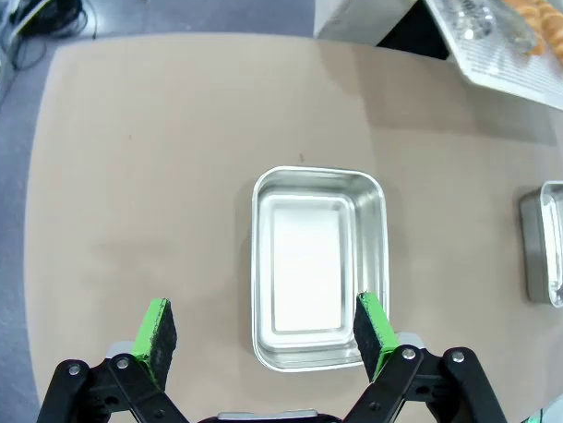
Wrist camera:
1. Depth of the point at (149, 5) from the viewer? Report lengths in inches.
It's about 50 inches away.
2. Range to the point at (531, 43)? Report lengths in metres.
0.28 metres, roughly.
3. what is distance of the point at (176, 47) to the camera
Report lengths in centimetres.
The camera is 37 centimetres from the point at (176, 47).
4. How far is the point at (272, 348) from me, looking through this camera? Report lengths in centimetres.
Close to 33 centimetres.
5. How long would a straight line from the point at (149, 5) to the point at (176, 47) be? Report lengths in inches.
Estimated: 51 inches.
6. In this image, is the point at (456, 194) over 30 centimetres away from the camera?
Yes.
